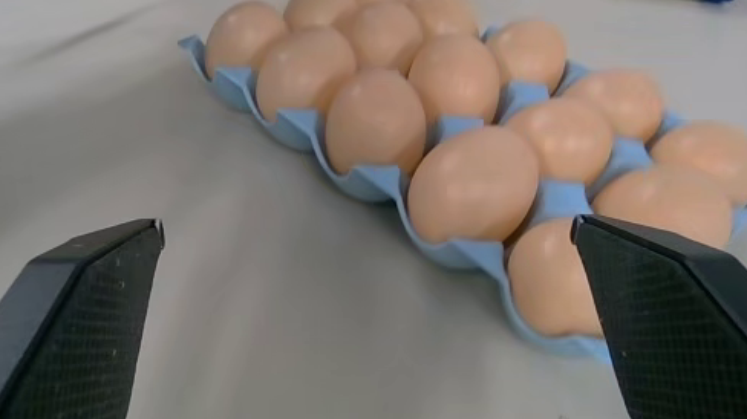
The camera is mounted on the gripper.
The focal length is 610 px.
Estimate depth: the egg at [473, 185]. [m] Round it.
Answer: 0.21
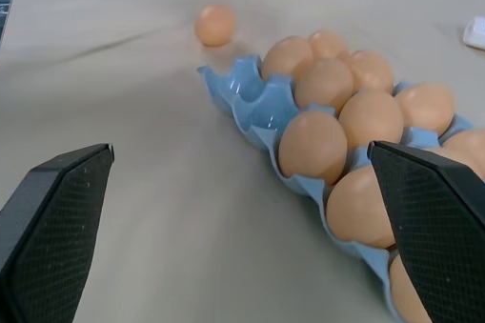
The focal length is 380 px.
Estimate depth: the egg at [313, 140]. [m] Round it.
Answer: 0.22
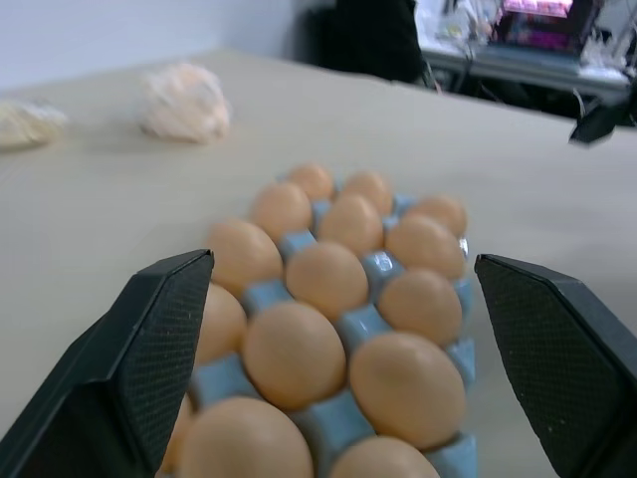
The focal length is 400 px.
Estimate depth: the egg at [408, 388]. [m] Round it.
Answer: 0.14
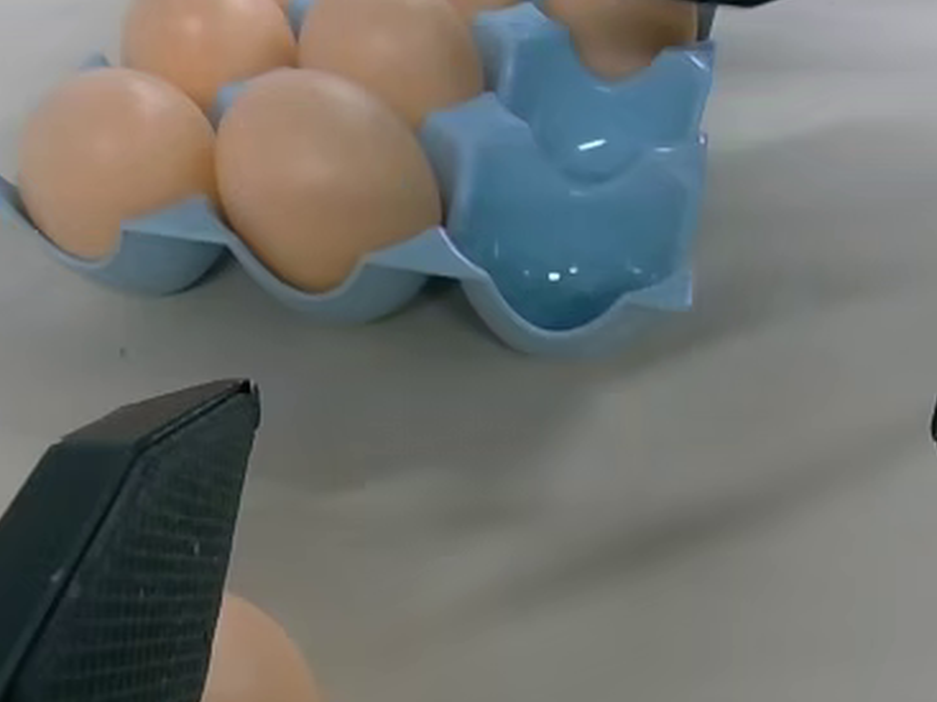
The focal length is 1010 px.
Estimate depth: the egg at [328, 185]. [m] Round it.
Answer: 0.18
